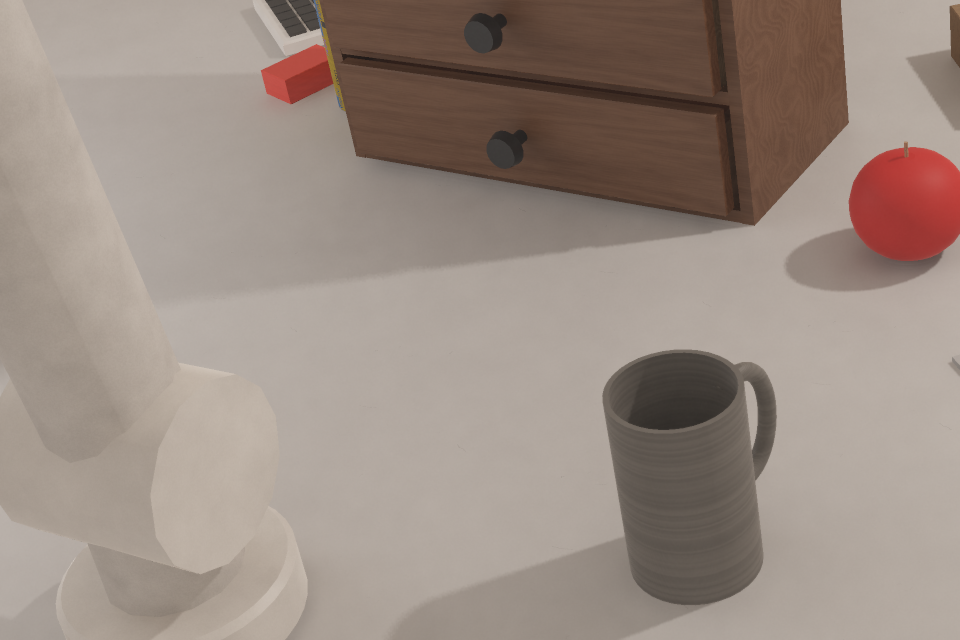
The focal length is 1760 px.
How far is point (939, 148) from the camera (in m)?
1.25
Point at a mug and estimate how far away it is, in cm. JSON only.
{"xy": [689, 471], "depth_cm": 85.4}
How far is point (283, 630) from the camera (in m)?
0.92
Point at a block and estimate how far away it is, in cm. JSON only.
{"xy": [298, 75], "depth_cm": 149.1}
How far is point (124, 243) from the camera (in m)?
0.83
